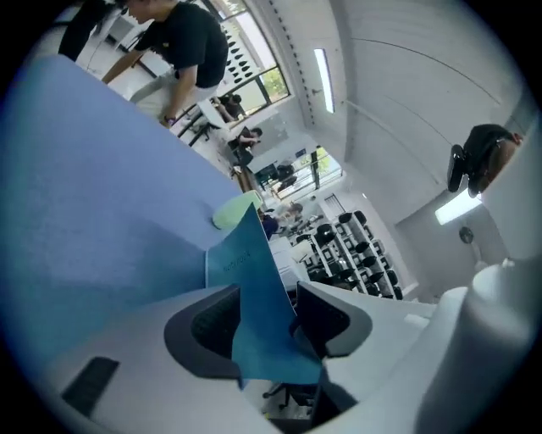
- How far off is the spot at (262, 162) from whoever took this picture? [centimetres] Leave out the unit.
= 409.3
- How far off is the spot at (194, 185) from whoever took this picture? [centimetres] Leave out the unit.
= 29.9
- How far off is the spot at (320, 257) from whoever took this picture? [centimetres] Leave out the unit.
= 209.5
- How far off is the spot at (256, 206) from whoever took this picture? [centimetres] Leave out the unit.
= 27.5
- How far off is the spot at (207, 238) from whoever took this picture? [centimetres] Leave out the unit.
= 26.3
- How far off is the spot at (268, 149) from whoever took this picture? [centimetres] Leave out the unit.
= 373.0
